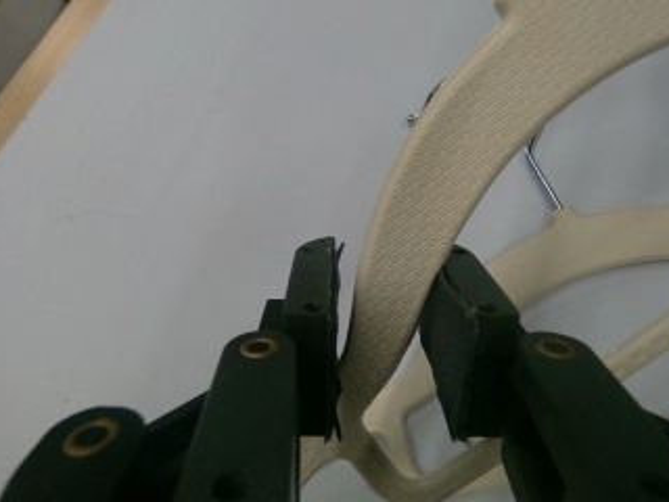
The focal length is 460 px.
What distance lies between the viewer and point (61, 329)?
211mm

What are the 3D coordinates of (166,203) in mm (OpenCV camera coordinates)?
(-82, -23, 221)

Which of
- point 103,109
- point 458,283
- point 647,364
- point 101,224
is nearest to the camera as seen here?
point 458,283

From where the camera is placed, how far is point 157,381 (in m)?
0.183

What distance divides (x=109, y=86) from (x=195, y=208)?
12.6 cm

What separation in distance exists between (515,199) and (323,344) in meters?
0.114

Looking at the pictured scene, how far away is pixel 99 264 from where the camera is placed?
0.721 ft

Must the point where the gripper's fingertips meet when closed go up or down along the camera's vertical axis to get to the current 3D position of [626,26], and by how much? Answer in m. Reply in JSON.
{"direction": "up", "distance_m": 0.040}

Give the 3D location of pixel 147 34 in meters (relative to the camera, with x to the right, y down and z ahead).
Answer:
(-0.119, -0.137, 0.285)

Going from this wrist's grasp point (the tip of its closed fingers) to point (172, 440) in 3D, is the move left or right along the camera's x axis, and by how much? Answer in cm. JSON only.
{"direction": "left", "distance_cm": 3.3}

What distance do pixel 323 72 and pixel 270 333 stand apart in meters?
0.176

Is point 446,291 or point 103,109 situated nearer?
point 446,291

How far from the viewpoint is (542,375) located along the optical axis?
0.065 m

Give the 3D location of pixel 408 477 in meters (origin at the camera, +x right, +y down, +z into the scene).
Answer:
(0.018, 0.055, 0.109)

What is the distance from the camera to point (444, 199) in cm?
7.6

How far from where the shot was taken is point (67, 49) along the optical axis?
0.350 metres

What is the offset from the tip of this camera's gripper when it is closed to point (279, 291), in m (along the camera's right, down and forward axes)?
(-0.031, 0.009, 0.066)

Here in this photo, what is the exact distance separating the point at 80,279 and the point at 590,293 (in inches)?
8.62

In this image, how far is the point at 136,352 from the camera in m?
0.192

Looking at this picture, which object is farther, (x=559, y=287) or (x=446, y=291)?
(x=559, y=287)

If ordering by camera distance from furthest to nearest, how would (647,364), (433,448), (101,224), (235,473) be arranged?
(101,224) > (433,448) > (647,364) > (235,473)

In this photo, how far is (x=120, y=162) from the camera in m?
0.245

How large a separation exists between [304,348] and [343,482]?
85mm

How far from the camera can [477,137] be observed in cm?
7.3

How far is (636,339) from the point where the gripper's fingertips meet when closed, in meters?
0.073

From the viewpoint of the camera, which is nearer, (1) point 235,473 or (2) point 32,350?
(1) point 235,473

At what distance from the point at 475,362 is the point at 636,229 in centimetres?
10.3
